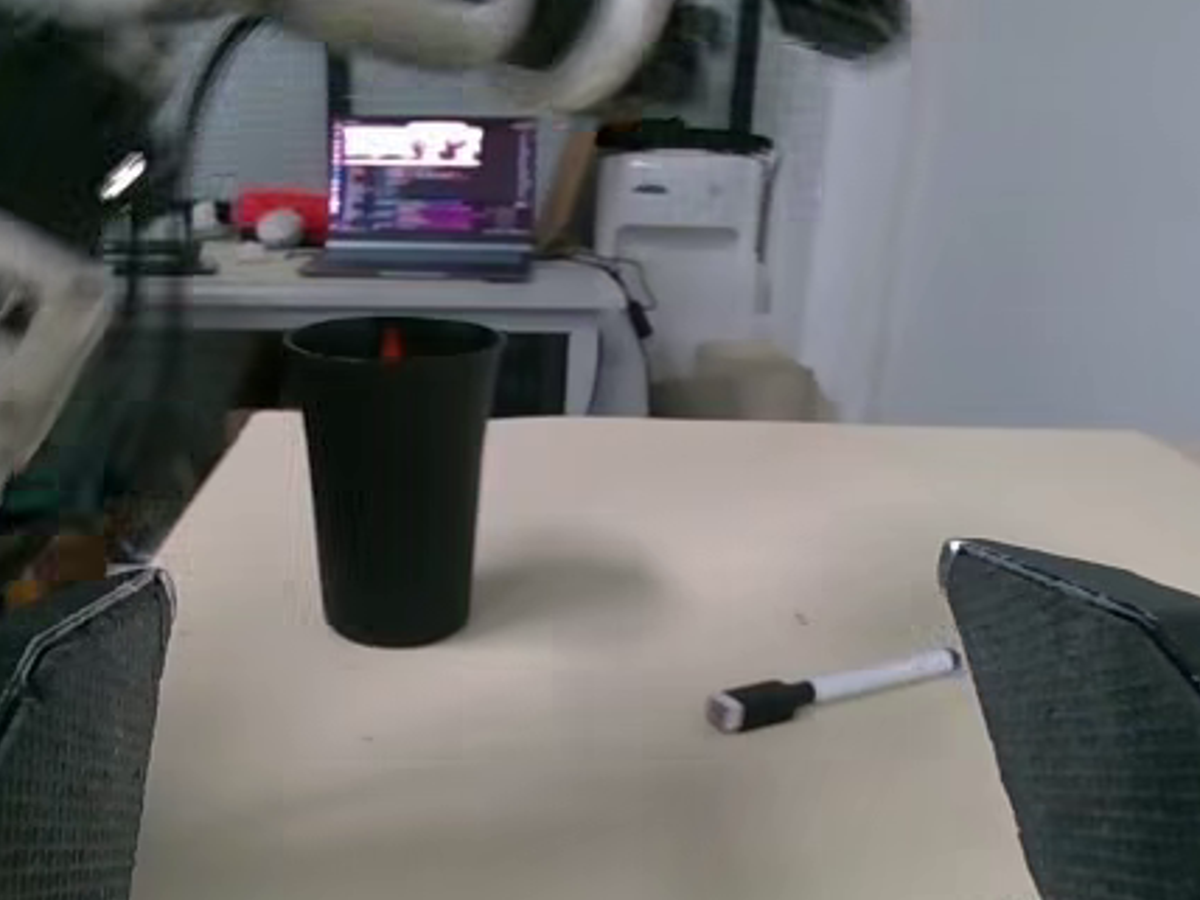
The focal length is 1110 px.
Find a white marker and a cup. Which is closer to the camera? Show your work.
White marker: at (778, 702), depth ~ 36.6 cm
Cup: at (402, 562), depth ~ 40.8 cm
Comparison: 36.6 < 40.8
Closer to the camera: white marker
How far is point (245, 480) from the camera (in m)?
0.598
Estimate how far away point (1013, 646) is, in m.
0.090
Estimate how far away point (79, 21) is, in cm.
23.2
